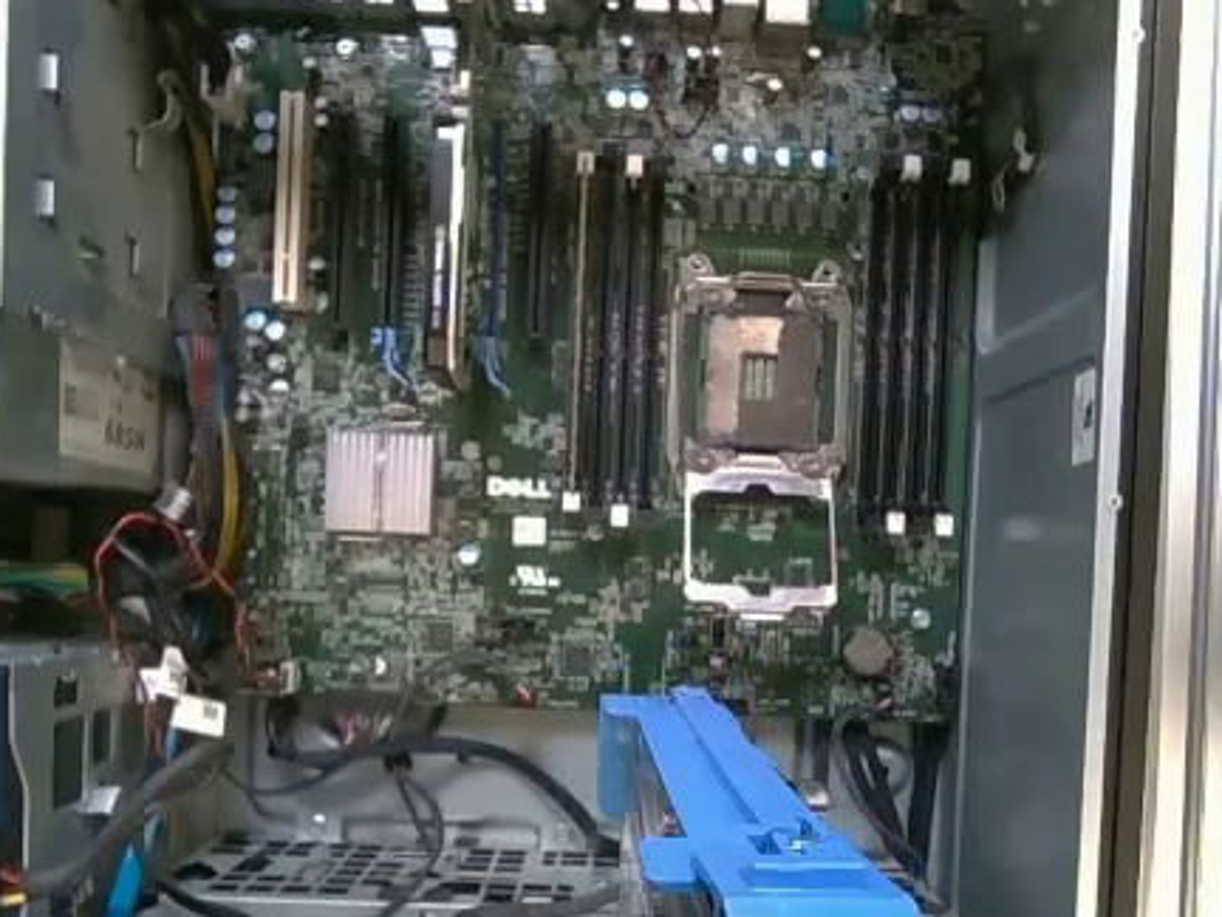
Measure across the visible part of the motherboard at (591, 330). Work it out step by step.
Physical size ≈ 28.8 cm
Opposite edges: (578, 705), (602, 20)
Size in the image = √((602 - 578)² + (705 - 20)²) = 685 px
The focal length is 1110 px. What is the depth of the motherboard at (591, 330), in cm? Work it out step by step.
Distance = focal length · physical size / size in the image = 1110 · 28.8 / 685 = 46.7 cm
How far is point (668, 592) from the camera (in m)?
0.474
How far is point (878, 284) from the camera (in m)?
0.472
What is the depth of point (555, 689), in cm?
47.4
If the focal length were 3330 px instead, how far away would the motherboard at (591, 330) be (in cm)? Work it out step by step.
Distance = focal length · physical size / size in the image = 3330 · 28.8 / 685 = 140.0 cm
